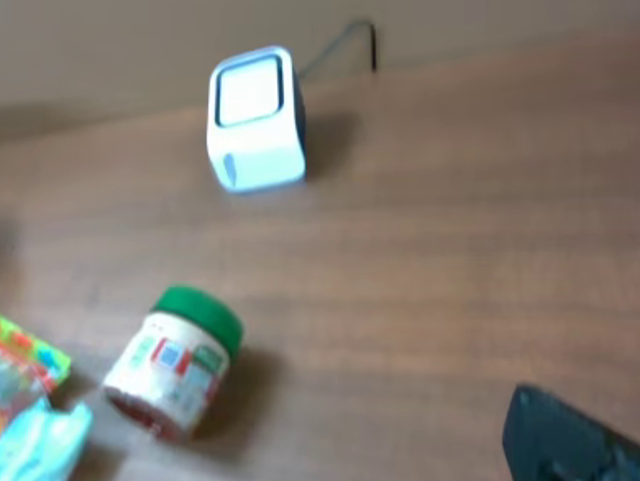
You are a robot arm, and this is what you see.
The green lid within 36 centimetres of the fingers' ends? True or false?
true
